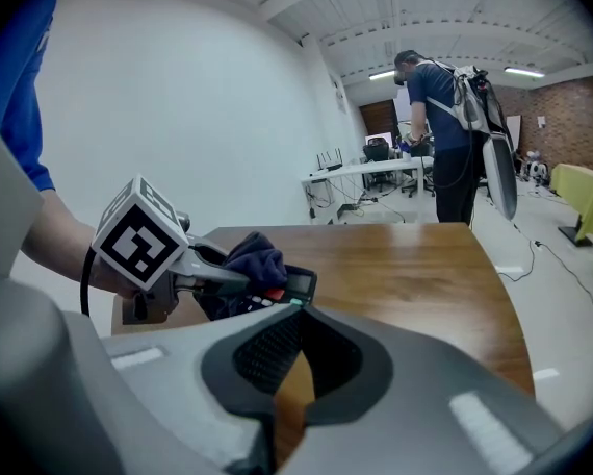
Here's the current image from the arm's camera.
Let me know the depth of pixel [438, 326]. Reply in plain English.
Pixel [438, 326] is at a depth of 134 millimeters.
Between pixel [335, 241] and pixel [438, 326], how far is it? Reply in plain English.
In the real scene, pixel [438, 326] and pixel [335, 241] are separated by 278 millimeters, point to point.
Please estimate how far the calculator at pixel [291, 286] lies from pixel [377, 102]. Reply in plain English.
The distance of the calculator at pixel [291, 286] from pixel [377, 102] is about 4844 millimeters.
What distance is there between pixel [292, 117] and pixel [311, 151]? Reply in plain English.
The straight-line distance between pixel [292, 117] and pixel [311, 151] is 402 millimeters.
Which is nearest the camera out of pixel [311, 151] and the calculator at pixel [291, 286]? Reply in plain English.
Of pixel [311, 151] and the calculator at pixel [291, 286], the shallower in depth is the calculator at pixel [291, 286].
Tell me the distance between the camera and pixel [335, 241]. Reply in plain English.
The depth of pixel [335, 241] is 385 millimeters.
Would you say pixel [330, 205] is behind pixel [346, 255], depth-wise, from the camera's view?
Yes
Range to pixel [377, 102]? Reply in plain English.
From the look of it, pixel [377, 102] is 2915 millimeters from the camera.
